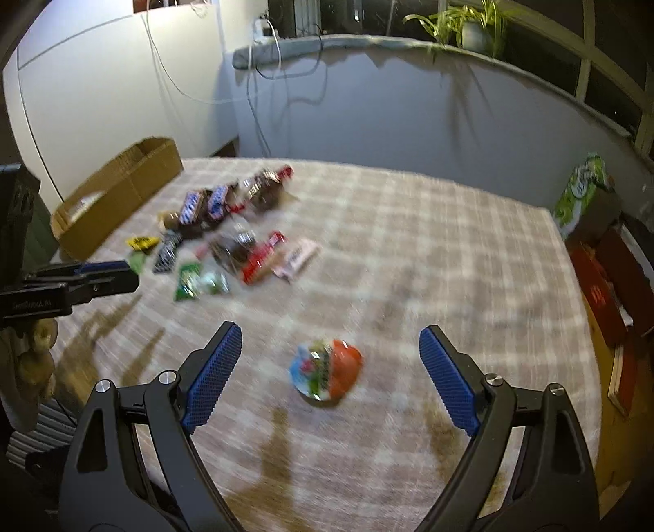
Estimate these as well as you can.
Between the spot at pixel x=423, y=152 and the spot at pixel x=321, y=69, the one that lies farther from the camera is the spot at pixel x=423, y=152.
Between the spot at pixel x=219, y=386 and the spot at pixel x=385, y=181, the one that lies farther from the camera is the spot at pixel x=385, y=181.
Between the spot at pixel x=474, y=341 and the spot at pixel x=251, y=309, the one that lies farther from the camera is the spot at pixel x=251, y=309.
